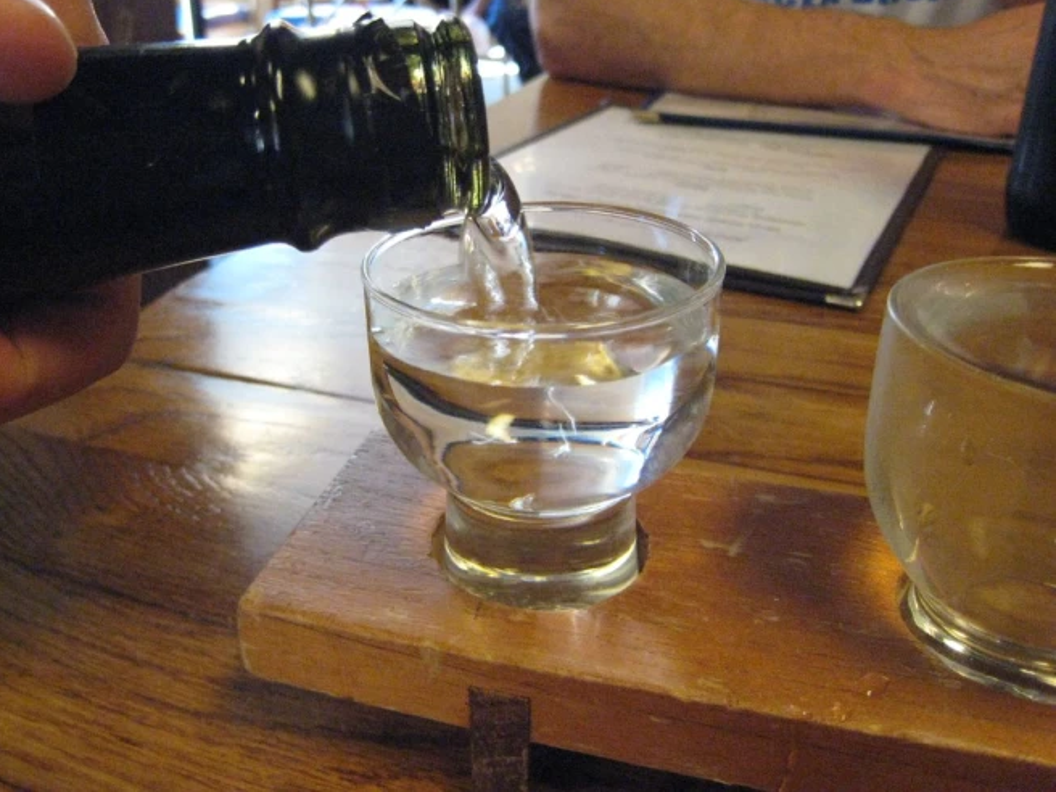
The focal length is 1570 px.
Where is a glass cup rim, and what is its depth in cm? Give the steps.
Position in the image: (552, 327)
Endpoints: (363, 285), (723, 272)
Apparent size = √((723 − 363)² + (285 − 272)²) = 360 px
Actual size ≈ 5.4 cm
Distance = focal length × actual size ÷ apparent size = 1570 × 5.4 ÷ 360 = 23.6 cm
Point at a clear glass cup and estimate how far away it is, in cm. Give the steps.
Position in the image: (546, 390)
Endpoints: (504, 602), (585, 206)
Apparent size = √((585 − 504)² + (602 − 206)²) = 404 px
Actual size ≈ 6.3 cm
Distance = focal length × actual size ÷ apparent size = 1570 × 6.3 ÷ 404 = 24.5 cm
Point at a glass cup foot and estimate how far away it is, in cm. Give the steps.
Position in the image: (541, 554)
Endpoints: (440, 551), (639, 559)
Apparent size = √((639 − 440)² + (559 − 551)²) = 199 px
Actual size ≈ 3.2 cm
Distance = focal length × actual size ÷ apparent size = 1570 × 3.2 ÷ 199 = 25.2 cm
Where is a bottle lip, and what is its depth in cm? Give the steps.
Position in the image: (456, 111)
Endpoints: (443, 18), (472, 210)
Apparent size = √((472 − 443)² + (210 − 18)²) = 194 px
Actual size ≈ 3.0 cm
Distance = focal length × actual size ÷ apparent size = 1570 × 3.0 ÷ 194 = 24.3 cm
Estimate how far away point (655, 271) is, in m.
0.270
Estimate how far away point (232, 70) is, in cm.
24.0
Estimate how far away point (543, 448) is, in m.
0.239
